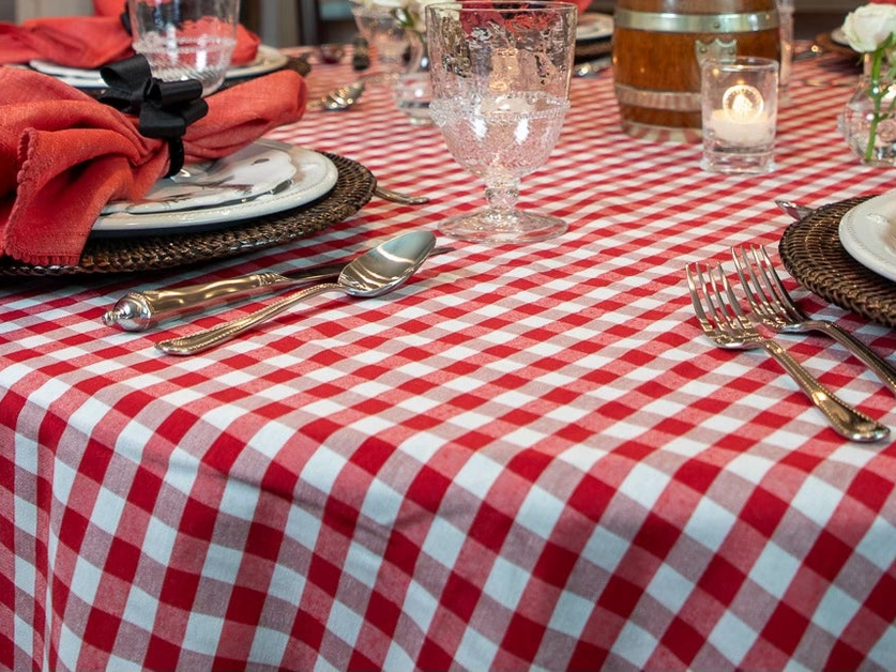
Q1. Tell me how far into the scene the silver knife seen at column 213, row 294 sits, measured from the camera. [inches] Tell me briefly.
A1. Depth: 45.5 inches.

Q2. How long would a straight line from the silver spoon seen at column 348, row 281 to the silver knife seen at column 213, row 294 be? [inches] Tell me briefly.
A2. Estimated: 3.4 inches.

